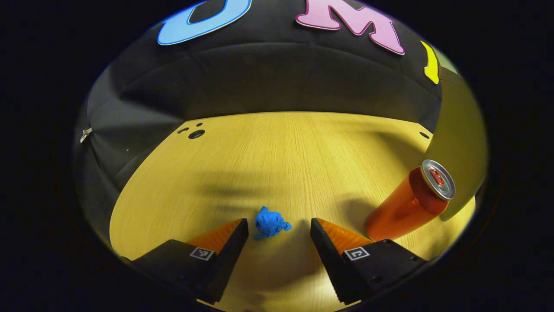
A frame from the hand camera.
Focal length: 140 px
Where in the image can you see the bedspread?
not in the image
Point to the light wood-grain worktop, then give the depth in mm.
(277, 151), 271 mm
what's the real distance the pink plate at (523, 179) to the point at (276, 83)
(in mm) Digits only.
pink plate not found
